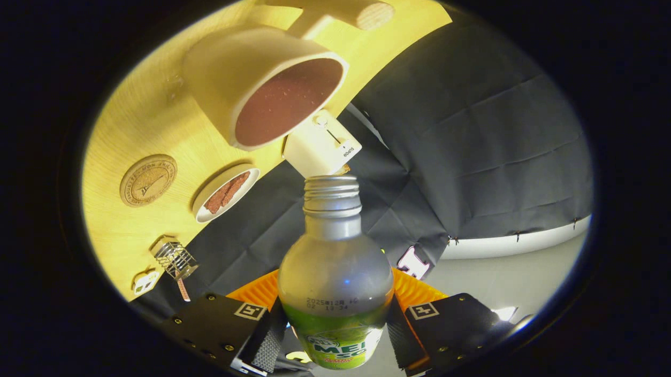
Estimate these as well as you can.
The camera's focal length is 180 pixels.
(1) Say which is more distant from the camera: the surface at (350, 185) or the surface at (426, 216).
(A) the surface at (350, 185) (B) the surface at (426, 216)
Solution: (B) the surface at (426, 216)
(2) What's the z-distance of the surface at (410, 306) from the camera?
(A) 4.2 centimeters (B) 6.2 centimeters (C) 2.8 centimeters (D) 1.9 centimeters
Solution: (B) 6.2 centimeters
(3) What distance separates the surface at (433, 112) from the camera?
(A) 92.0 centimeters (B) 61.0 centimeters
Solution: (B) 61.0 centimeters
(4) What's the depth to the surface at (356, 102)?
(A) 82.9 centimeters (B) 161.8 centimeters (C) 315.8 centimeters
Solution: (A) 82.9 centimeters
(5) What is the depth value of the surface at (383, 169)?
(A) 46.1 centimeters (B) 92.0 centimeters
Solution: (B) 92.0 centimeters
